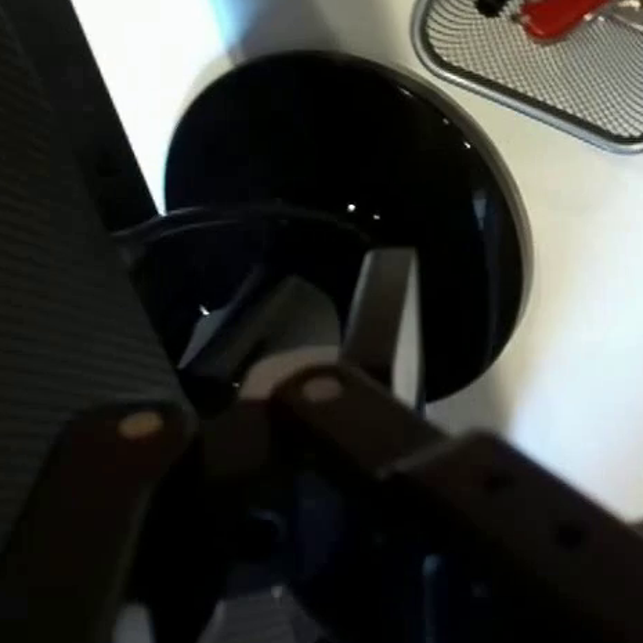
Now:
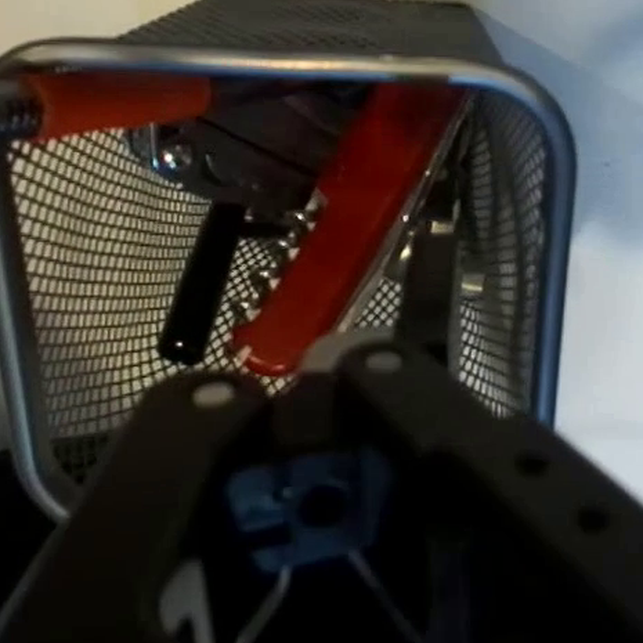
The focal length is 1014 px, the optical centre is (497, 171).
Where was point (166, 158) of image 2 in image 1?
out of view
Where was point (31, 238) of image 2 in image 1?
out of view
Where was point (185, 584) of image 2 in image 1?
on the gripper
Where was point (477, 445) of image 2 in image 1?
on the gripper
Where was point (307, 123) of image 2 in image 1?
out of view
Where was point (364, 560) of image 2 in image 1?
on the gripper
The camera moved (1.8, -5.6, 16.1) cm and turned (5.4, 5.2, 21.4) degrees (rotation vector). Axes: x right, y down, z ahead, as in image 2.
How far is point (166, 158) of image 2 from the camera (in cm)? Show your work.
Same point in image 1: out of view, so can't triangulate
Estimated depth ≈ 21.0 cm
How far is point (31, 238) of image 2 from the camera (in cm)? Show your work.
Same point in image 1: out of view, so can't triangulate
Estimated depth ≈ 18.6 cm
